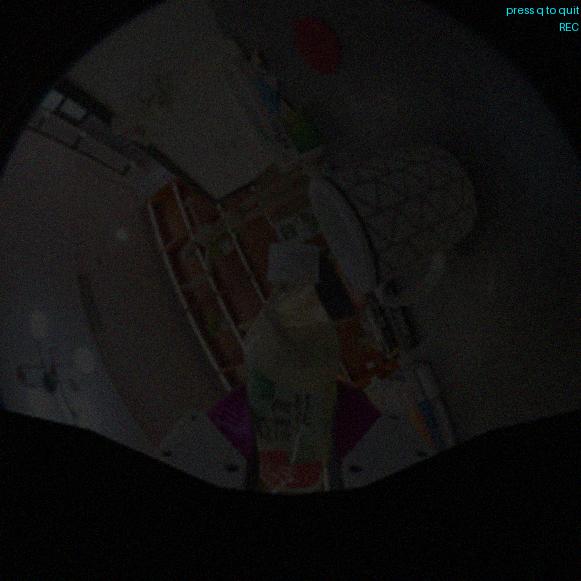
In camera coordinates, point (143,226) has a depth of 2.32 metres.
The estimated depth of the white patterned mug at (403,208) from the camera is 0.10 metres.
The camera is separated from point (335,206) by 0.10 metres.
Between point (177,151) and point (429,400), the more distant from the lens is point (177,151).
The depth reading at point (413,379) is 0.32 metres.
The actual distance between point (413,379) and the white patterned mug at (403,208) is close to 0.33 metres.
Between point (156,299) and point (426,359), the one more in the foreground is point (426,359).
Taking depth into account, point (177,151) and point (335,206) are 0.95 metres apart.
